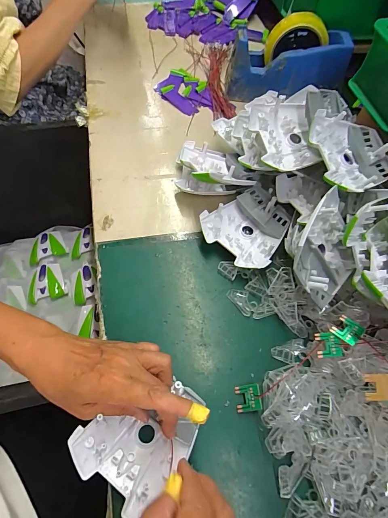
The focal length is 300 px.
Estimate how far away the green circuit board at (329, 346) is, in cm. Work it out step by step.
Edges: (316, 353), (343, 352)
True size ≈ 2.8 cm
Size in pixels = √((343 - 316)² + (353 - 352)²) = 27 px
Distance from the camera = focal length · true size / size in pixels = 300 · 2.8 / 27 = 31.1 cm
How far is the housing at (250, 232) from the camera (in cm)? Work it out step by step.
Edges: (207, 243), (281, 206)
True size ≈ 10.9 cm
Size in pixels = √((281 - 207)² + (243 - 206)²) = 83 px
Distance from the camera = focal length · true size / size in pixels = 300 · 10.9 / 83 = 39.4 cm
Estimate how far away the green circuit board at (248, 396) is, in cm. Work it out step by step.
Edges: (246, 384), (250, 412)
True size ≈ 2.9 cm
Size in pixels = √((250 - 246)² + (412 - 384)²) = 28 px
Distance from the camera = focal length · true size / size in pixels = 300 · 2.9 / 28 = 31.1 cm
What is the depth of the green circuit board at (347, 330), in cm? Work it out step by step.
Edges: (332, 326), (355, 344)
True size ≈ 3.1 cm
Size in pixels = √((355 - 332)² + (344 - 326)²) = 29 px
Distance from the camera = focal length · true size / size in pixels = 300 · 3.1 / 29 = 32.1 cm
